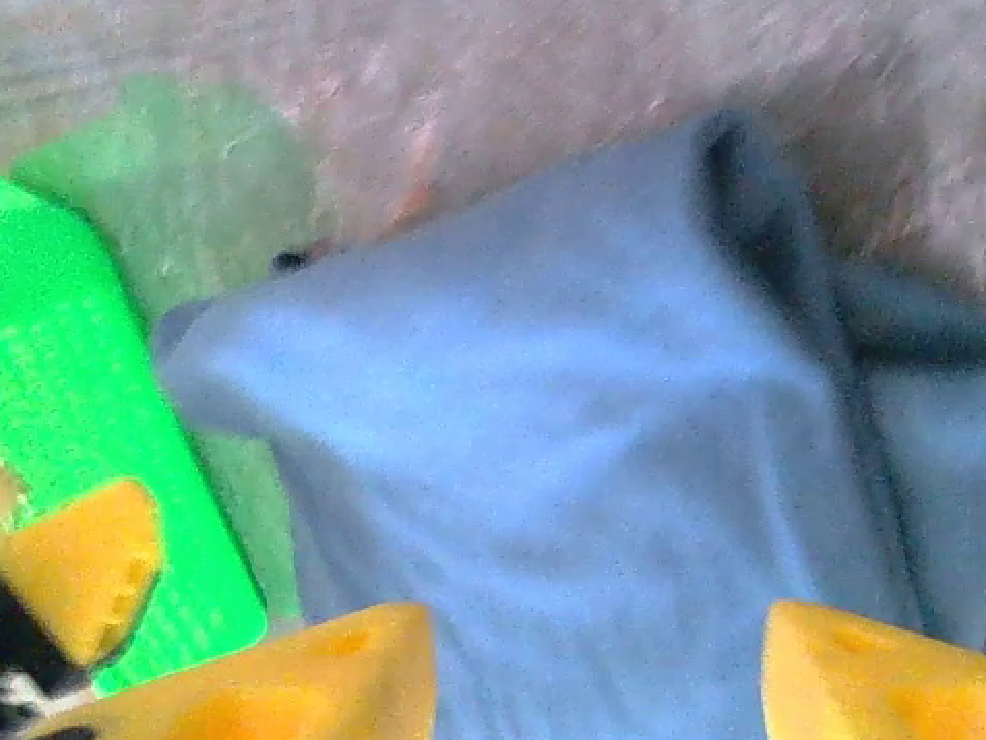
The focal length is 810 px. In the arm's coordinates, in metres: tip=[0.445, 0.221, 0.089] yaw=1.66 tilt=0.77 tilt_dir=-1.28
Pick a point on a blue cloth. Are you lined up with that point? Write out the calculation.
Blue cloth: at (691, 435)
Where the gripper would land if it went straight down: (839, 419)
Error right in the image ≈ -0.024 m
Error up in the image ≈ -0.015 m
Image right, in the arm's axes = (cos(yaw), sin(yaw)) = (cos(1.66), sin(1.66)) = (-0.089, 0.996)
Image up, in the arm's axes = (-sin(yaw), cos(yaw)) = (-0.996, -0.089)
Move = error right × image right + error up × image up = -0.024 × (-0.089, 0.996) + (-0.015) × (-0.996, -0.089) = (0.017, -0.023) m
Target = tip + move = (0.445, 0.221) + (0.017, -0.023) = (0.462, 0.198) m
Length of the move = √(0.017² + (-0.023)²) = 0.029 m
Lined up (within 0.02 m)? 0.029 ≥ 0.02, so no
